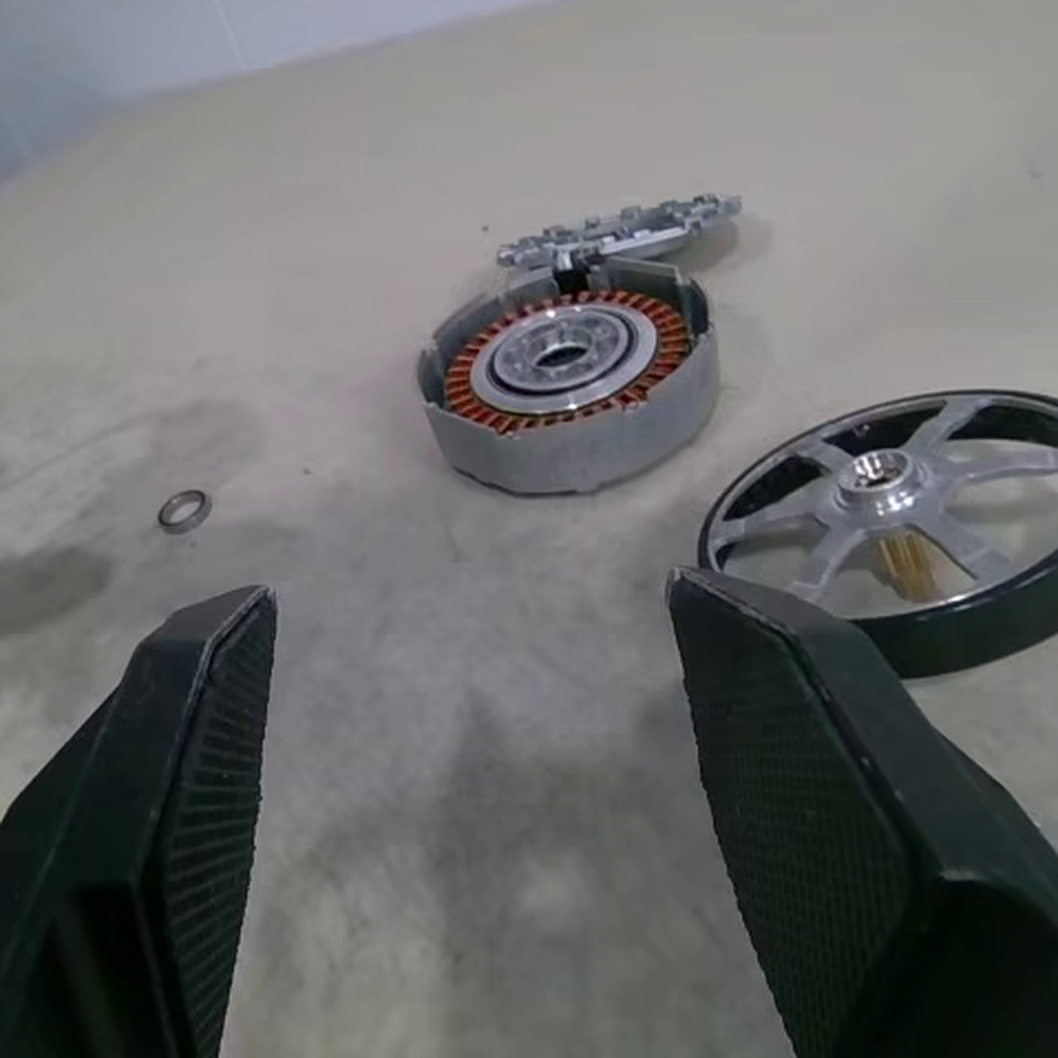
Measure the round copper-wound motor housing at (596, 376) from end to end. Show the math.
Physical size ≈ 8.5 cm
Edge pixels: (424, 404), (714, 357)
Size in pixels = √((714 - 424)² + (404 - 357)²) = 294 px
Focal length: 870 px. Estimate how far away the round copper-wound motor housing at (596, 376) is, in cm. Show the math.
Depth = focal length · physical size / size in pixels = 870 · 8.5 / 294 = 25.2 cm
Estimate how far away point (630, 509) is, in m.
0.22
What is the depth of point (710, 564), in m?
0.18
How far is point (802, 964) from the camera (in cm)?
7.1
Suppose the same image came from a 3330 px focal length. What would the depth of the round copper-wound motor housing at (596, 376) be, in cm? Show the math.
Depth = focal length · physical size / size in pixels = 3330 · 8.5 / 294 = 96.3 cm
